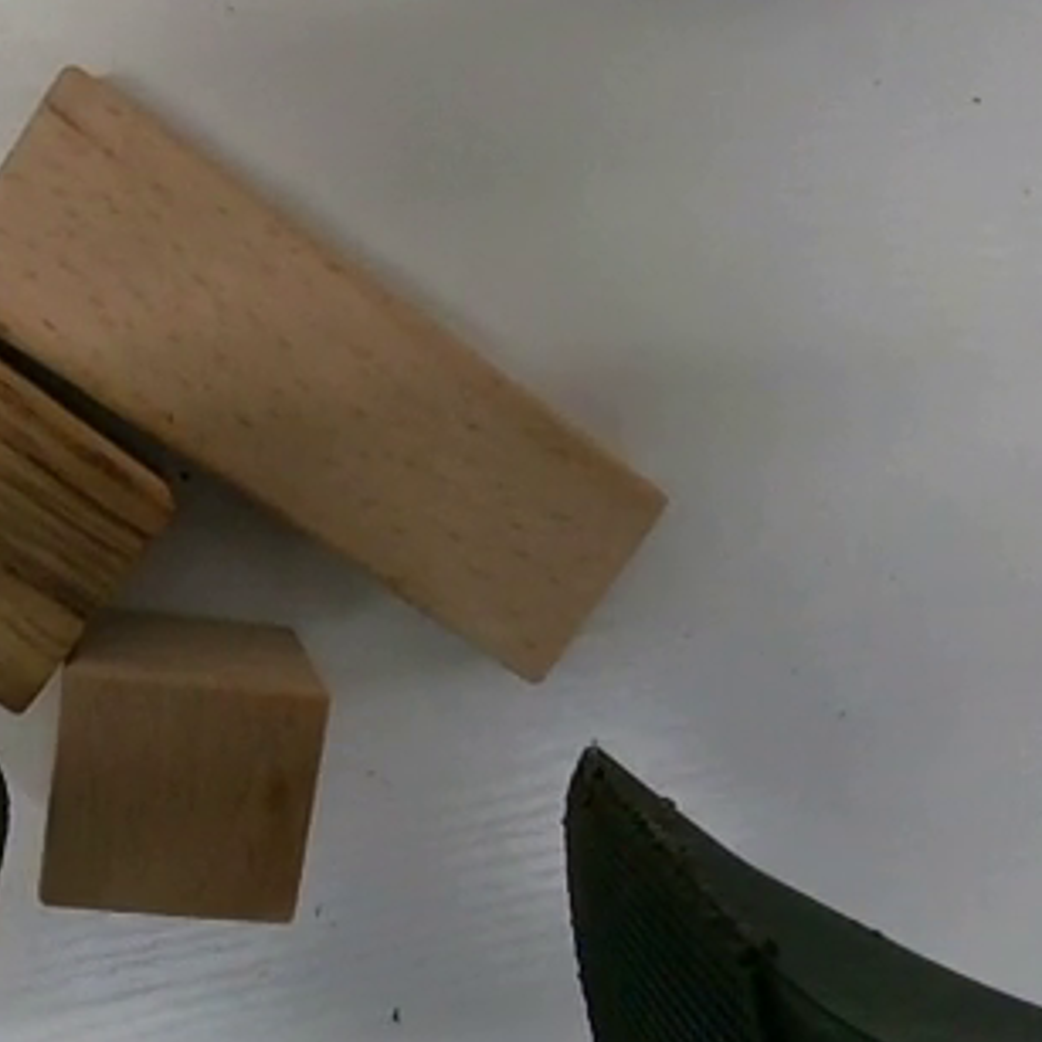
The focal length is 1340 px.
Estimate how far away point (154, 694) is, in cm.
15.0
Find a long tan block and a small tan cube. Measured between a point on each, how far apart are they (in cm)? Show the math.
Long tan block: pixel (113, 252), depth ≈ 15.1 cm
Small tan cube: pixel (198, 717), depth ≈ 15.1 cm
Difference in the image plane ≈ 5.3 cm
Depth difference = 15.1 − 15.1 = 0.0 cm
Distance = √(difference in the image plane² + depth difference²) = √(5.3² + 0.0²) = 5.3 cm
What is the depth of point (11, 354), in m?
0.16
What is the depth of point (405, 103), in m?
0.17
